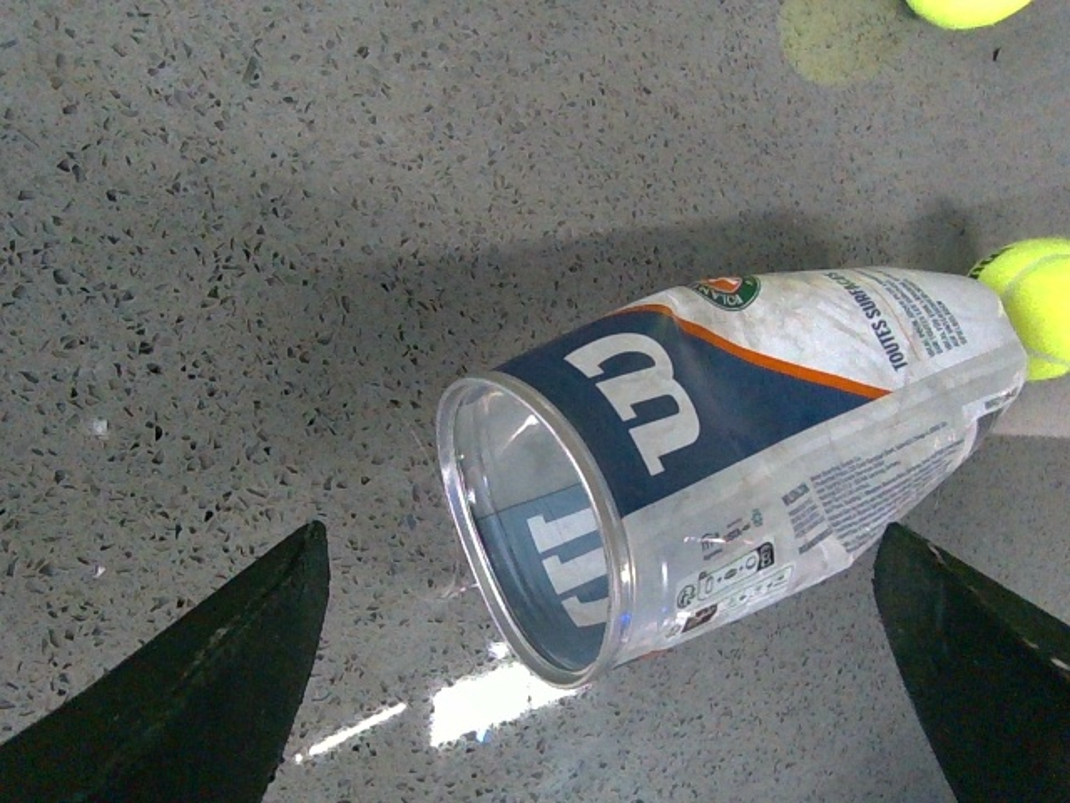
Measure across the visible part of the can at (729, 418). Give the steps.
Actual size ≈ 7.8 cm
Opposite edges: (672, 288), (803, 586)
Size in pixels = √((803 − 672)² + (586 − 288)²) = 326 px
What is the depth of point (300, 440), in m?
0.169
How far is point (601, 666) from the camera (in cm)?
13.7
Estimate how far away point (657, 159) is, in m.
0.237
